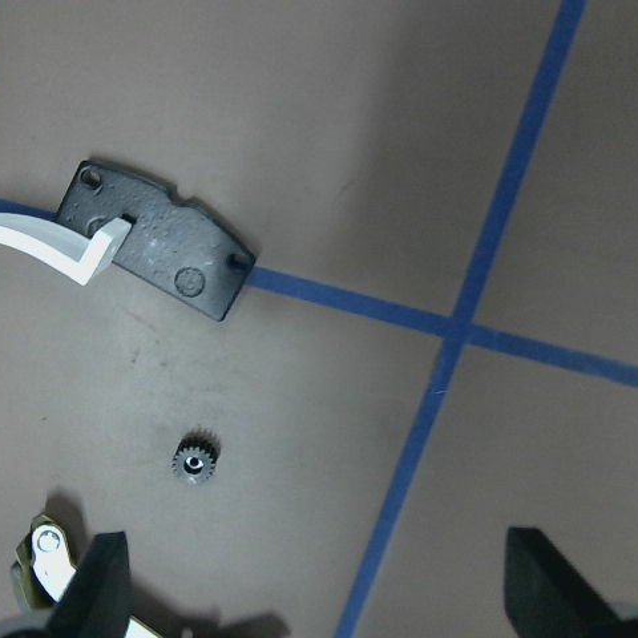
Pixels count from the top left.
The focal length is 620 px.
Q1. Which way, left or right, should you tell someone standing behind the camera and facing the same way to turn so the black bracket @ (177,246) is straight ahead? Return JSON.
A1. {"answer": "left"}

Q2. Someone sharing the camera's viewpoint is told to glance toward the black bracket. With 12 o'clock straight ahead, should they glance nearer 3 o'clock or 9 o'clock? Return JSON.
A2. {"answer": "9 o'clock"}

